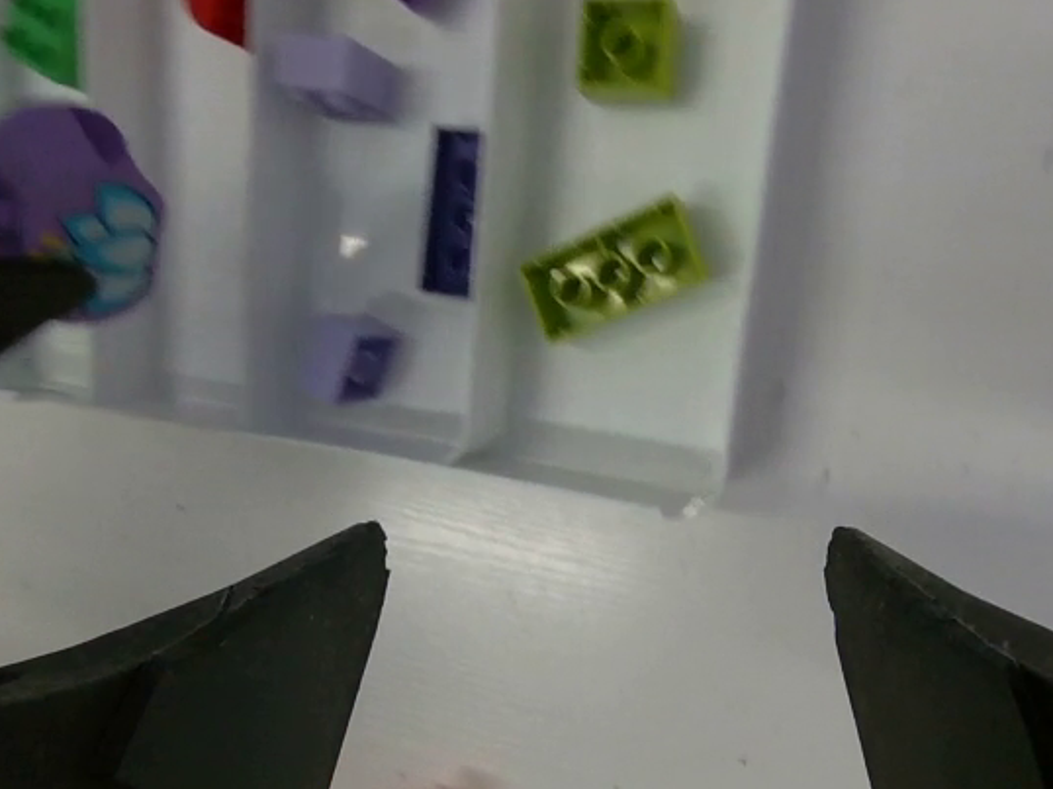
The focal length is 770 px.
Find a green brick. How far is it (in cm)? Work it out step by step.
Location: (625, 267)
Opposite edges: (535, 309), (693, 236)
Size in pixels = sqrt((693 - 535)^2 + (309 - 236)^2) = 174 px
Real size: about 6.4 cm
Distance from the camera = focal length * real size / size in pixels = 770 * 6.4 / 174 = 28.3 cm
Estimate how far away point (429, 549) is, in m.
0.341
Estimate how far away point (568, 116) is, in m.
0.292
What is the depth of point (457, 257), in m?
0.301
